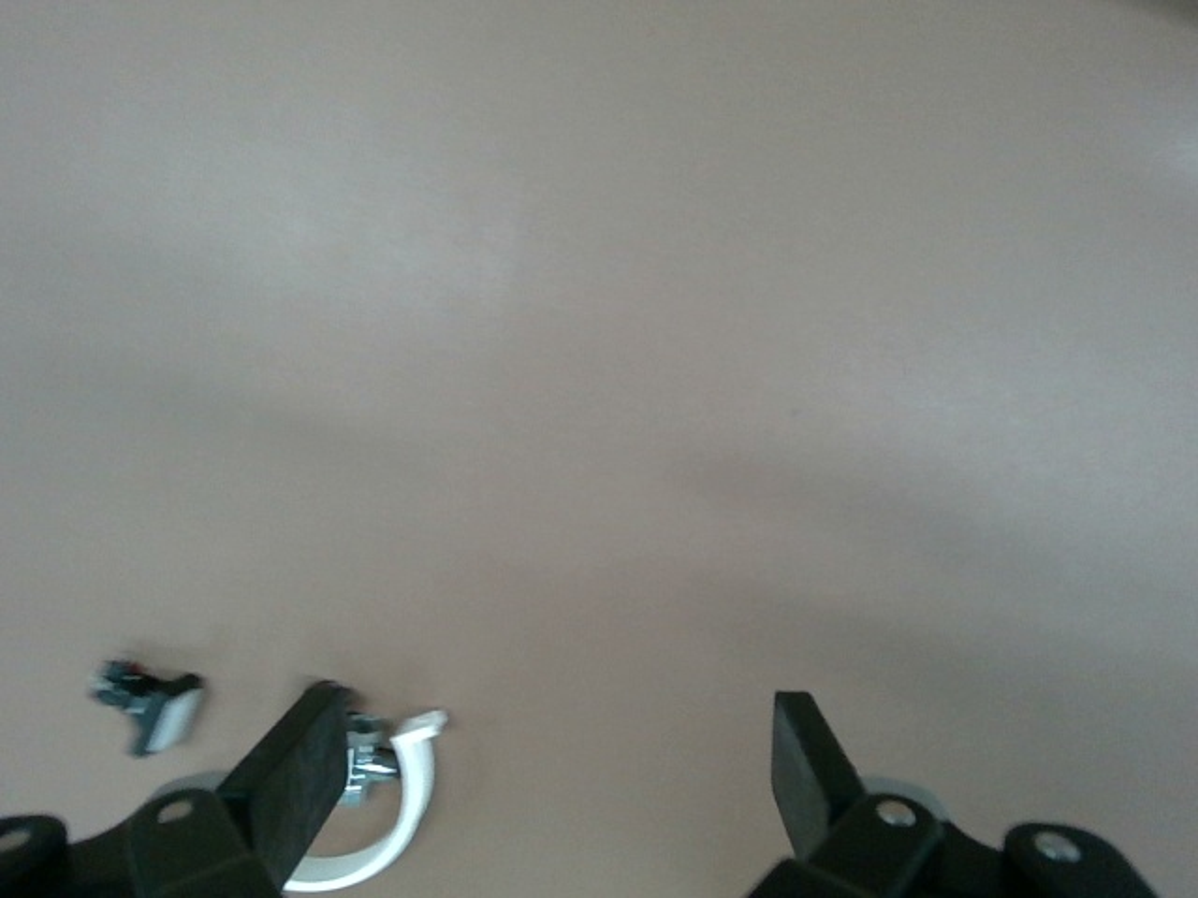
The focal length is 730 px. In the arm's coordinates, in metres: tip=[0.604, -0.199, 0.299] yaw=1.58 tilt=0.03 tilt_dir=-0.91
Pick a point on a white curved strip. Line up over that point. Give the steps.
White curved strip: at (319, 869)
Spot straight below the gripper: (600, 504)
Offset right in the image ≈ -0.200 m
Offset up in the image ≈ -0.251 m
Image right, in the arm's axes = (cos(yaw), sin(yaw)) = (cos(1.58), sin(1.58)) = (-0.009, 1.000)
Image up, in the arm's axes = (-sin(yaw), cos(yaw)) = (-1.000, -0.009)
Move = offset right × image right + offset up × image up = -0.200 × (-0.009, 1.000) + (-0.251) × (-1.000, -0.009) = (0.253, -0.198) m
Target = tip + move = (0.604, -0.199) + (0.253, -0.198) = (0.857, -0.397) m
Length of the move = √(0.253² + (-0.198)²) = 0.321 m
Lined up before moving (within 0.02 m)? 0.321 ≥ 0.02, so no
